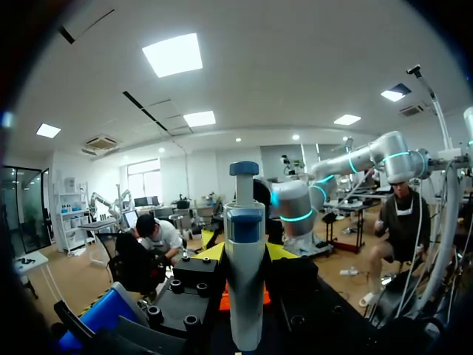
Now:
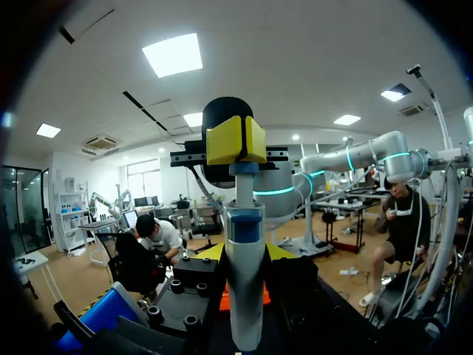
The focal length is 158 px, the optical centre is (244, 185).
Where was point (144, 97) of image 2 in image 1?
[144, 98]
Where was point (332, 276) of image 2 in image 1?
[333, 276]
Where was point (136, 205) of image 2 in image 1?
[136, 205]
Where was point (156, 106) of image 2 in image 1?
[156, 106]
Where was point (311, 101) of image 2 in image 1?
[311, 101]
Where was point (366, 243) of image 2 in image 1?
[366, 243]
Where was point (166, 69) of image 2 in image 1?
[166, 69]
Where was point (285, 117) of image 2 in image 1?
[285, 117]
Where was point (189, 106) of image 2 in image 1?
[189, 106]
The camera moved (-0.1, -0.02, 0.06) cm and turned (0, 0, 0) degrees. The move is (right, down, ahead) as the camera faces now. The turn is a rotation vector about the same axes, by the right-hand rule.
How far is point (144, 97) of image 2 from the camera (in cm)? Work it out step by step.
In image 1: (144, 98)
Lens distortion: too large to triangulate
Depth by eye ≈ 173.5 cm
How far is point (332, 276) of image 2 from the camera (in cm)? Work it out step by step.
In image 1: (333, 276)
Lens distortion: too large to triangulate
Depth by eye ≈ 142.8 cm
